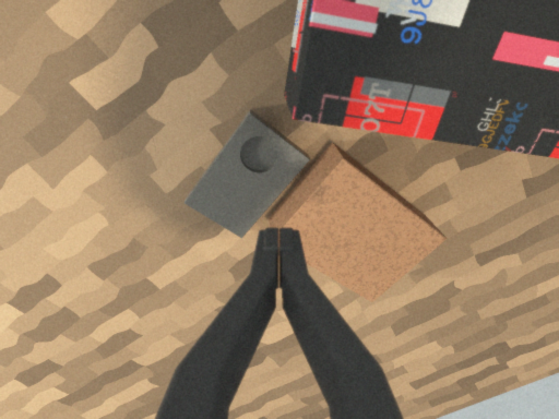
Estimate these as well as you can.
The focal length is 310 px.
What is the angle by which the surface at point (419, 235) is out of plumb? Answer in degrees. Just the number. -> 90
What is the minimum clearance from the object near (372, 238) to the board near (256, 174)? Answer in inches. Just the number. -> 0.3
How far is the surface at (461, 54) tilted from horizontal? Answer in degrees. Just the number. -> 0
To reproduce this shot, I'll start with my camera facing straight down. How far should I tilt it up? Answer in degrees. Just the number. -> 29
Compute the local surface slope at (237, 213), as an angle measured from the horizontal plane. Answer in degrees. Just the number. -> 0
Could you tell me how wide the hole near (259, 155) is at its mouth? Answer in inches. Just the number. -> 1.0
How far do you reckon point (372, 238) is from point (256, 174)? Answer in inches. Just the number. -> 3.8
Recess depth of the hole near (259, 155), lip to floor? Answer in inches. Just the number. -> 0.2
